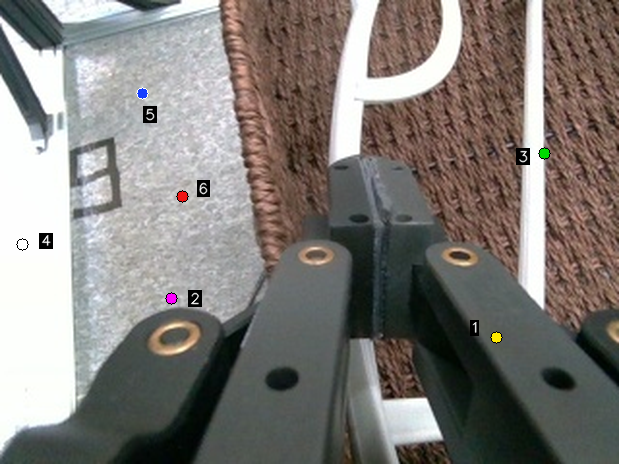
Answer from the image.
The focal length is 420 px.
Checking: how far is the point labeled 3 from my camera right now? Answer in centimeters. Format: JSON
{"result_cm": 22.3}
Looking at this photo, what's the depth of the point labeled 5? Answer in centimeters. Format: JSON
{"result_cm": 106.2}
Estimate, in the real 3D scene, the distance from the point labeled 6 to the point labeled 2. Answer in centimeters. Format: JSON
{"result_cm": 22.9}
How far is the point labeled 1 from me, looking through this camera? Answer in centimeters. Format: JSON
{"result_cm": 5.9}
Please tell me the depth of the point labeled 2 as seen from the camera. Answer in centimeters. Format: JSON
{"result_cm": 87.1}
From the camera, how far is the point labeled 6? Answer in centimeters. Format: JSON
{"result_cm": 94.9}
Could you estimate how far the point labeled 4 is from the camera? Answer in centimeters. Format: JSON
{"result_cm": 95.4}
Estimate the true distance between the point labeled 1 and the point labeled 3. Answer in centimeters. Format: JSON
{"result_cm": 20.3}
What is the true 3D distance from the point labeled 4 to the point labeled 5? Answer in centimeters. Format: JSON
{"result_cm": 44.1}
